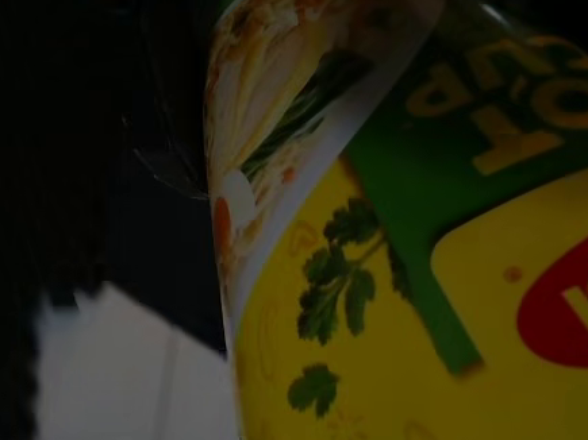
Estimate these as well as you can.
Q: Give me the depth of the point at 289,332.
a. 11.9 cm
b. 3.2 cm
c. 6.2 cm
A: c
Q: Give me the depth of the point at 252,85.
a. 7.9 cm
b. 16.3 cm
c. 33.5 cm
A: a
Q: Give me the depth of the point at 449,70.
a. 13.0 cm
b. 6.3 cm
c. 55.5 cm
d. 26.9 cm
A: b
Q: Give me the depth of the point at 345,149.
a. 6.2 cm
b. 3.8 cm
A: a
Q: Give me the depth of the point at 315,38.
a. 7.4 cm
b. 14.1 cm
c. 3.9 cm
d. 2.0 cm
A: a
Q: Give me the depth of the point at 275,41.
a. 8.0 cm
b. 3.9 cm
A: a
